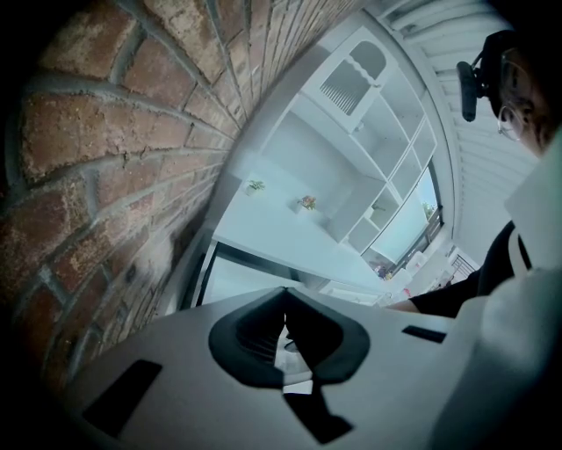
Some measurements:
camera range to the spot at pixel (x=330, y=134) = 25.2 in
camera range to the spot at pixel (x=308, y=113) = 21.9 in
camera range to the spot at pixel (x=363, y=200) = 31.2 in
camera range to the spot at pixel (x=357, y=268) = 26.1 in
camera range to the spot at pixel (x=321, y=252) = 21.8 in
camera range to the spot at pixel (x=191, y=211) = 17.9 in
